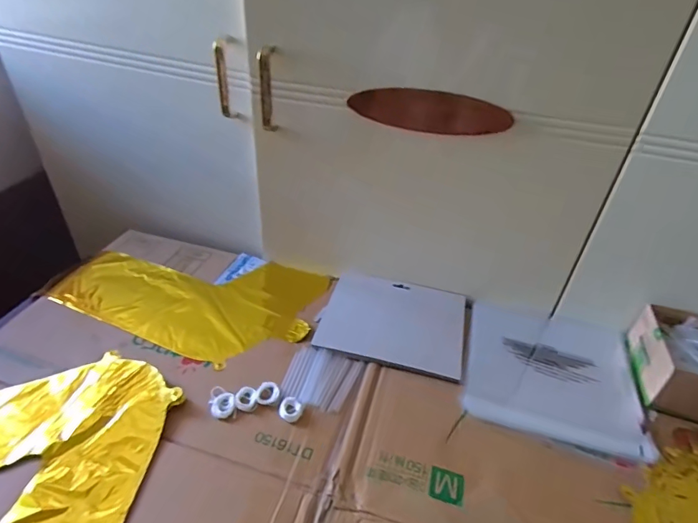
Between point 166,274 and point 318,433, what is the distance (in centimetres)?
35.8

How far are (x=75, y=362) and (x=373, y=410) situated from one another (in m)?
0.377

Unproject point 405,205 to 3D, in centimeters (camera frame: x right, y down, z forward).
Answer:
(9.0, -8.9, 70.4)

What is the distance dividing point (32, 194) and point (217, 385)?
0.788 metres

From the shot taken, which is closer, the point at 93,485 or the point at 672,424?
the point at 93,485

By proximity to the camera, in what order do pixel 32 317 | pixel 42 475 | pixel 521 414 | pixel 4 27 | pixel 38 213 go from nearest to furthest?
pixel 42 475
pixel 521 414
pixel 32 317
pixel 4 27
pixel 38 213

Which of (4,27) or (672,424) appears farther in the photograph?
(4,27)

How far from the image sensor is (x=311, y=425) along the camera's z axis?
48.9 cm

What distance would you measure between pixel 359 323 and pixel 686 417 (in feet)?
1.369

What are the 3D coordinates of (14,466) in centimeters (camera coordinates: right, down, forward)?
(-32.8, 20.1, 43.2)

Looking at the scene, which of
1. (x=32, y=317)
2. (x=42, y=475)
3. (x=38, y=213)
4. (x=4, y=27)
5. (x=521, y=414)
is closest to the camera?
(x=42, y=475)

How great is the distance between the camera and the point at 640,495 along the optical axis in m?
0.449

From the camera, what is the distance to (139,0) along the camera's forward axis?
1110 millimetres

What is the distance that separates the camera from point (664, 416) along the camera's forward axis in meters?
0.544

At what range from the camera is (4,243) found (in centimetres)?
99.4

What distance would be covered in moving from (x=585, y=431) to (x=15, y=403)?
0.640 metres

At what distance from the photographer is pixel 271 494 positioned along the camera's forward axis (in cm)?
43.0

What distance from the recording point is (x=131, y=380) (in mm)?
501

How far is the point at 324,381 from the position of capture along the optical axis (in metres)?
0.536

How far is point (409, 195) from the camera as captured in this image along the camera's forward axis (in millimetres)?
700

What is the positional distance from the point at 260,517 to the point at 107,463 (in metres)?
0.166

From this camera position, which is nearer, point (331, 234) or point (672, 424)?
point (672, 424)

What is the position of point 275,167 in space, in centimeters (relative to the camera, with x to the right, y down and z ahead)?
(-10.7, -13.7, 63.8)
